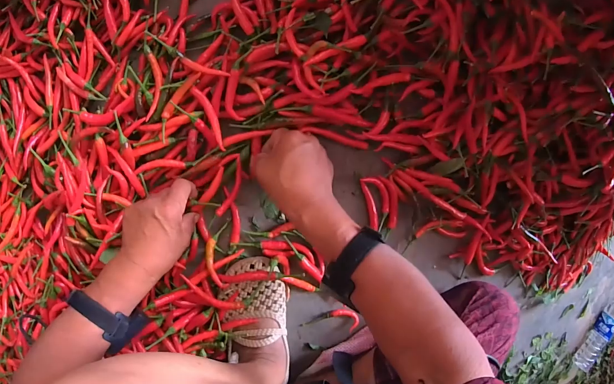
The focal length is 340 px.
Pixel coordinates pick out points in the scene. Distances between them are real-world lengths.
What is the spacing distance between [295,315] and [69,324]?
0.32 meters

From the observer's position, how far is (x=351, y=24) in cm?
36.6

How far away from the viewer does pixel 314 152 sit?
36.9cm

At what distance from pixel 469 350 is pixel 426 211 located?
239 mm

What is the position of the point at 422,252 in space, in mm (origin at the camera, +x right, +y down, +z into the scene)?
(173, 87, 481)

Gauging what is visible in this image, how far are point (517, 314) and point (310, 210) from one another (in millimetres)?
336

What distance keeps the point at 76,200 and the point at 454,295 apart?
53.2 centimetres

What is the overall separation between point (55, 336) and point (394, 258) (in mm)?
346

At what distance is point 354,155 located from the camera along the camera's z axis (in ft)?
1.45

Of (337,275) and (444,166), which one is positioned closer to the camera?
(337,275)

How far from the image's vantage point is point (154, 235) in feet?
1.12

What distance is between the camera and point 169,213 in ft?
1.15

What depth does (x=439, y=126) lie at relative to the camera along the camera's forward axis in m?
0.40

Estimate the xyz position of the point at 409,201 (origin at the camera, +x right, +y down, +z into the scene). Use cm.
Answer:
(14.0, 1.3, 45.0)

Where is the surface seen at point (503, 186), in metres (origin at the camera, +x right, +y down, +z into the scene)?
(0.286, -0.009, 0.435)

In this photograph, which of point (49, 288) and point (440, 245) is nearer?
point (49, 288)

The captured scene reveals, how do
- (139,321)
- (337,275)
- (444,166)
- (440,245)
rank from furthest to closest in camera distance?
(440,245)
(444,166)
(139,321)
(337,275)

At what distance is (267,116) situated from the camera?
408 millimetres

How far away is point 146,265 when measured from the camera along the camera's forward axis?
0.34 m

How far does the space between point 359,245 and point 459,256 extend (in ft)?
0.86

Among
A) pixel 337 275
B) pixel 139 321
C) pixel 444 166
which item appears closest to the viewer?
pixel 337 275

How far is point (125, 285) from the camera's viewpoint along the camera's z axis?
30.9 centimetres
